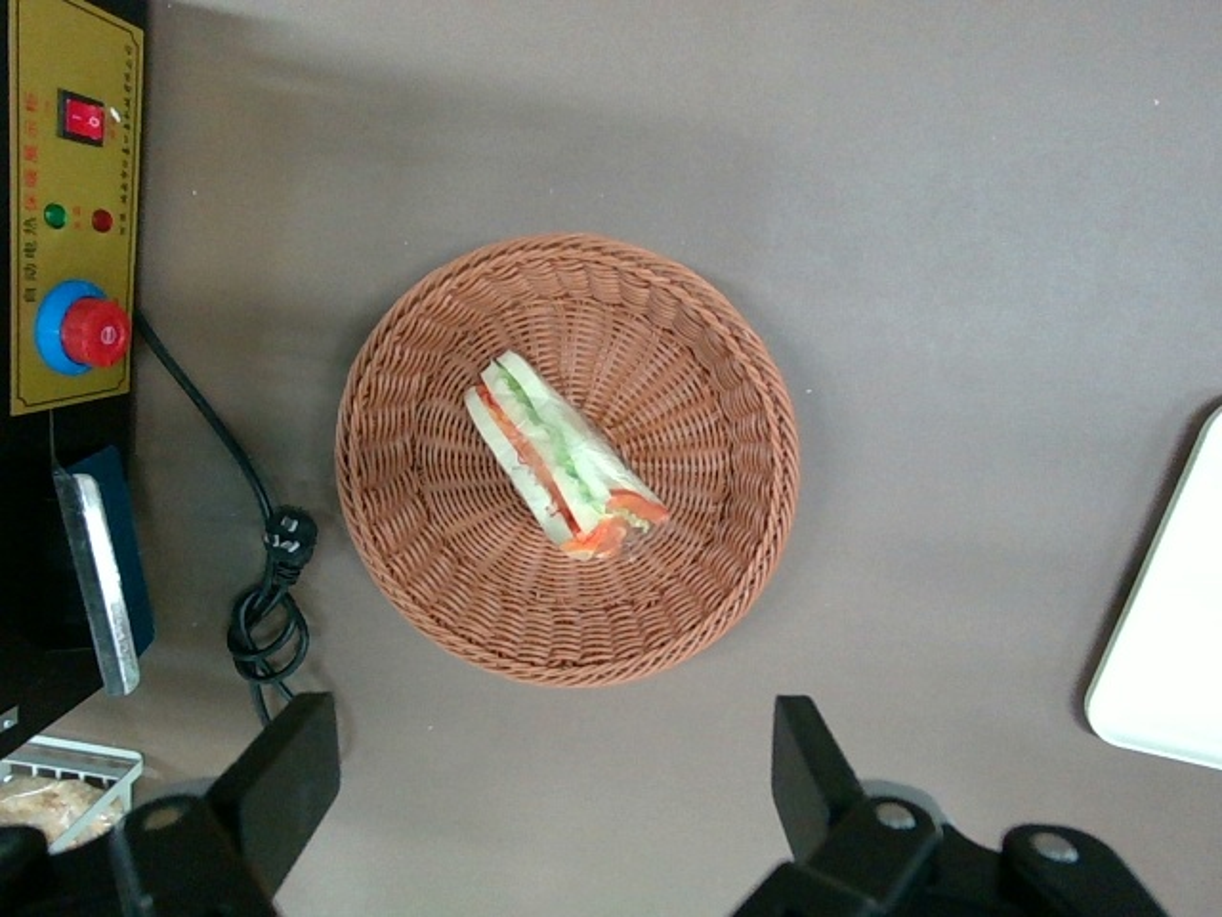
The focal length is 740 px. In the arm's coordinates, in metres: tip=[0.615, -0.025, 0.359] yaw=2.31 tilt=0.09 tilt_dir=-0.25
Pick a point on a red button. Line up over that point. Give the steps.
Red button: pixel (94, 331)
Going straight down, the gripper lands at: (633, 437)
Offset right in the picture ≈ -0.329 m
Offset up in the picture ≈ 0.074 m
Picture right, in the arm's axes = (cos(yaw), sin(yaw)) = (cos(2.31), sin(2.31)) = (-0.674, 0.739)
Picture up, in the arm's axes = (-sin(yaw), cos(yaw)) = (-0.739, -0.674)
Move = offset right · picture right + offset up · picture up = -0.329 · (-0.674, 0.739) + 0.074 · (-0.739, -0.674) = (0.167, -0.293) m
New position = tip + move = (0.615, -0.025) + (0.167, -0.293) = (0.782, -0.318) m
Length of the move = √(0.167² + (-0.293)²) = 0.337 m
Lined up before the move (within 0.02 m)? 0.337 ≥ 0.02, so no
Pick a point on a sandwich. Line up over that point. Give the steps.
Sandwich: pixel (558, 455)
Going straight down, the gripper lands at: (633, 437)
Offset right in the picture ≈ -0.038 m
Offset up in the picture ≈ 0.005 m (measured parallel to the ground, though from here the point appears below the landing spot)
Picture right, in the arm's axes = (cos(yaw), sin(yaw)) = (cos(2.31), sin(2.31)) = (-0.674, 0.739)
Picture up, in the arm's axes = (-sin(yaw), cos(yaw)) = (-0.739, -0.674)
Move = offset right · picture right + offset up · picture up = -0.038 · (-0.674, 0.739) + 0.005 · (-0.739, -0.674) = (0.022, -0.031) m
New position = tip + move = (0.615, -0.025) + (0.022, -0.031) = (0.637, -0.056) m
Length of the move = √(0.022² + (-0.031)²) = 0.038 m
Lined up before the move (within 0.02 m)? 0.038 ≥ 0.02, so no
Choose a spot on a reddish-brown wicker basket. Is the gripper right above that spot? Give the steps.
Reddish-brown wicker basket: pixel (747, 430)
Going straight down, the gripper lands at: (633, 437)
Offset right in the picture ≈ 0.073 m
Offset up in the picture ≈ 0.008 m
Picture right, in the arm's axes = (cos(yaw), sin(yaw)) = (cos(2.31), sin(2.31)) = (-0.674, 0.739)
Picture up, in the arm's axes = (-sin(yaw), cos(yaw)) = (-0.739, -0.674)
Move = offset right · picture right + offset up · picture up = 0.073 · (-0.674, 0.739) + 0.008 · (-0.739, -0.674) = (-0.055, 0.049) m
New position = tip + move = (0.615, -0.025) + (-0.055, 0.049) = (0.560, 0.024) m
Length of the move = √((-0.055)² + 0.049²) = 0.074 m
Lined up (within 0.02 m)? 0.074 ≥ 0.02, so no
